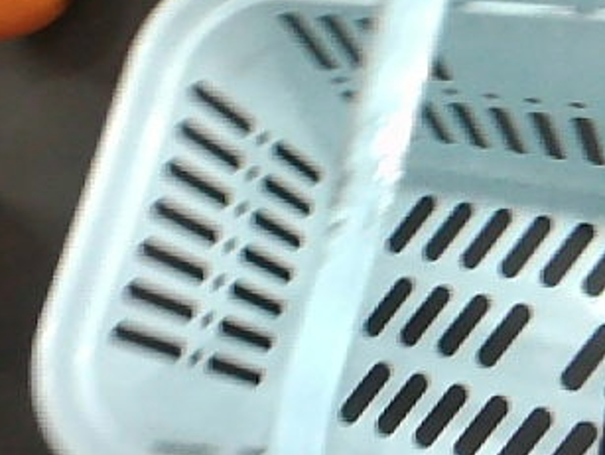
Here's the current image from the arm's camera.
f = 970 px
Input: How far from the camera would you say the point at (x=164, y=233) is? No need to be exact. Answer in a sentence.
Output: It's roughly 359 mm from the lens.
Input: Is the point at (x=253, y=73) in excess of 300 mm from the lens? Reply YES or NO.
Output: YES
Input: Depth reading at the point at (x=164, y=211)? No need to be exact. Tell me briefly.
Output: 384 mm, roughly.
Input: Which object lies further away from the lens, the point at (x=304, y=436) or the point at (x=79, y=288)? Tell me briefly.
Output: The point at (x=79, y=288).
